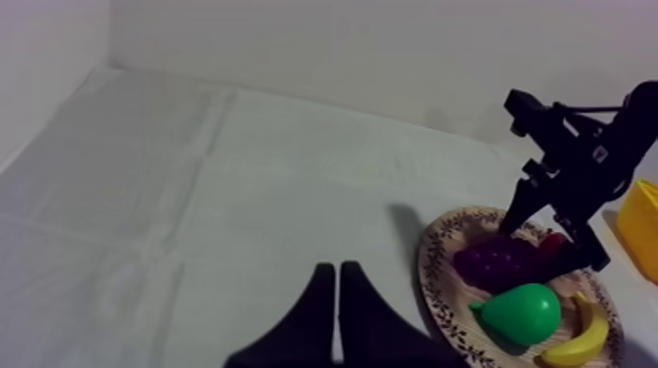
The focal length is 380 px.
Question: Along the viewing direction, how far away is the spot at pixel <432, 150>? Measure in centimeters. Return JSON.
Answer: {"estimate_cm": 63.5}

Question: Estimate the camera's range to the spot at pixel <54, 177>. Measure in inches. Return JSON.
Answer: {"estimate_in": 14.1}

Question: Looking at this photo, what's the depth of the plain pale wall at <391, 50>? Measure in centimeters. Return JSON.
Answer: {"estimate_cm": 63.9}

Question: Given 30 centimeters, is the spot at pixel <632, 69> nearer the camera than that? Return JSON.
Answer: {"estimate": false}

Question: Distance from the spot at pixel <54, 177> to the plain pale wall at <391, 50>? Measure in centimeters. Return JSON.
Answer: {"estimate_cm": 56.6}

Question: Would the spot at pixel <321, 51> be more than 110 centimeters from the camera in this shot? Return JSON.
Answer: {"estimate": false}

